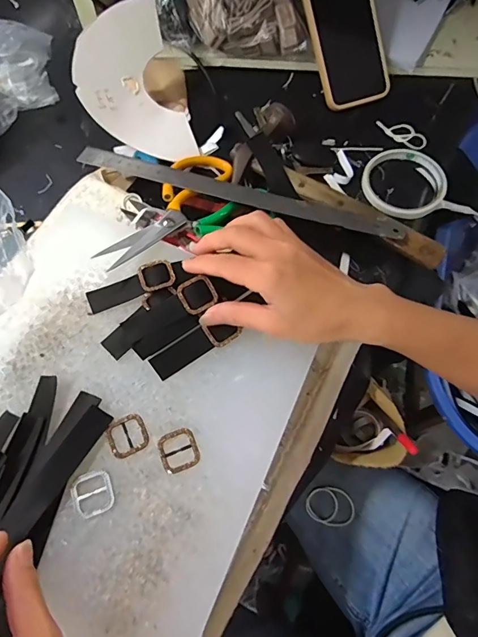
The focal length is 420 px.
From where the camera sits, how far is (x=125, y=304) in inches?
13.71

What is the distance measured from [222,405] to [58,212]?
0.249 meters

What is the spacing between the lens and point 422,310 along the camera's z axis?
0.311 metres

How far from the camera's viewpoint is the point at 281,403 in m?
0.327

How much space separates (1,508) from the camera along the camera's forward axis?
28.5 centimetres

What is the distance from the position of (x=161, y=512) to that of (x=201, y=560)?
42mm

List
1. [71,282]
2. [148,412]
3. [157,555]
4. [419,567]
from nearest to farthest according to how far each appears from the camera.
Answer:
[157,555]
[148,412]
[71,282]
[419,567]

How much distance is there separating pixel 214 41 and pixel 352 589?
619 mm

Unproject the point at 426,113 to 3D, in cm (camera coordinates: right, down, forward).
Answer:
(22.2, -24.3, 49.3)

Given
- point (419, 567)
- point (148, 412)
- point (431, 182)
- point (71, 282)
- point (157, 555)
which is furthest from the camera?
point (431, 182)

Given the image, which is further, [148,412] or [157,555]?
[148,412]

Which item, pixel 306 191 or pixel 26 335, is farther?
pixel 306 191

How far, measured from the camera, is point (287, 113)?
1.423 ft

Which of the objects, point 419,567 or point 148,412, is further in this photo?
point 419,567

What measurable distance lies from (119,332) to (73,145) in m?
0.262

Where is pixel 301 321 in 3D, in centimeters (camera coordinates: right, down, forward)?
(4.4, 0.2, 29.6)

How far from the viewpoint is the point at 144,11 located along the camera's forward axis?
0.416 m

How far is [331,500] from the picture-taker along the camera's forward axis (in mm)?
451

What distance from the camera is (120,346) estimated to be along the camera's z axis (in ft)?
1.096

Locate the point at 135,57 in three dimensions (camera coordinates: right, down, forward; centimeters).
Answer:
(-10.4, -26.4, 42.1)

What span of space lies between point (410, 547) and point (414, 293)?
258 millimetres

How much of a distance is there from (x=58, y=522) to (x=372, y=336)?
0.256 meters

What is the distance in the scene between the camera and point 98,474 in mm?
301
